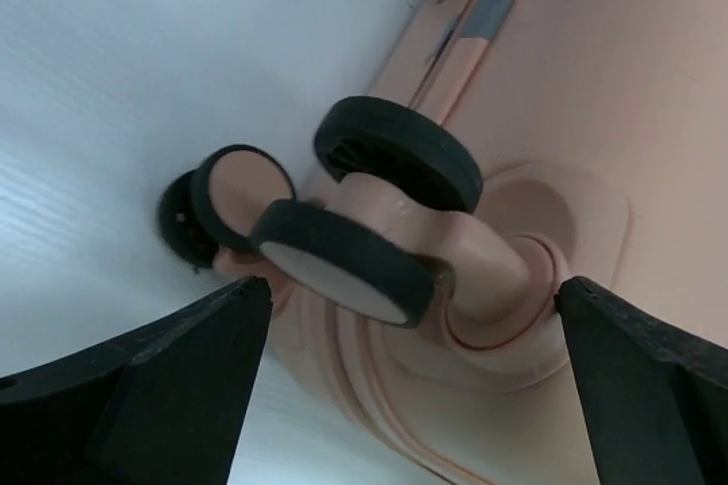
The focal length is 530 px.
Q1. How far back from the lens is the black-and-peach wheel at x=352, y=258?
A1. Around 136 mm.

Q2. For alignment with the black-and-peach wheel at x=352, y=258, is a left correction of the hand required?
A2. Yep.

